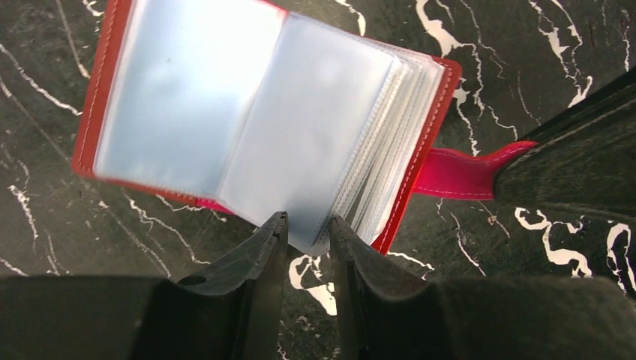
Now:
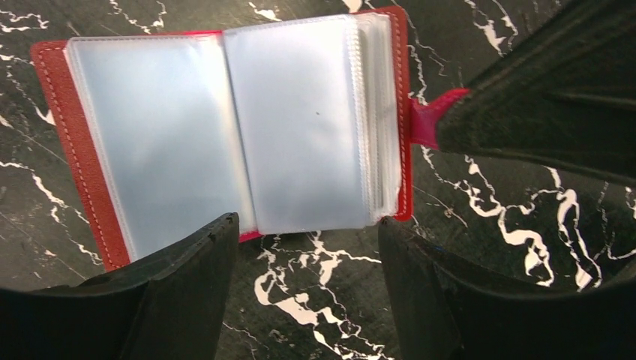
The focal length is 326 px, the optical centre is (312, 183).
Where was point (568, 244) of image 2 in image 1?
[615, 272]
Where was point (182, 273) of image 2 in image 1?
on the gripper
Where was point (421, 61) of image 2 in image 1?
[480, 61]
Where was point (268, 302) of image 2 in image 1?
[301, 286]
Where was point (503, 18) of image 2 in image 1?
[569, 27]
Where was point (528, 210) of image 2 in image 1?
[575, 229]
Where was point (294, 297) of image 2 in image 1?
[326, 285]
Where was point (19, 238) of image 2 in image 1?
[78, 185]
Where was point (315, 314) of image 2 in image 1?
hidden
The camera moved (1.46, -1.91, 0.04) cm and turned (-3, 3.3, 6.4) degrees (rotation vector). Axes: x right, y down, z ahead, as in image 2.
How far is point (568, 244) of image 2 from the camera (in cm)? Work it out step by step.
In image 1: (615, 272)
Lens distortion: small
Corrected for the turn = (615, 272) rotated by (3, -3.3, -6.4) degrees = (586, 219)
Shift in y = 219 - 244 = -25 px
Pixels from centre = 219 - 183 = 36 px
Depth = (focal length · move down - pixels from centre · move ahead) / shift = (326 · (-1.91) - 36 · 0.04) / (-25) = (-622.66 - 1.44) / (-25) = -624.1 / (-25) = 25.0 cm
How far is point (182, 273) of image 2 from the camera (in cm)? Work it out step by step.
In image 1: it moves with the camera, so can't triangulate
Depth by eye ≈ 8.6 cm
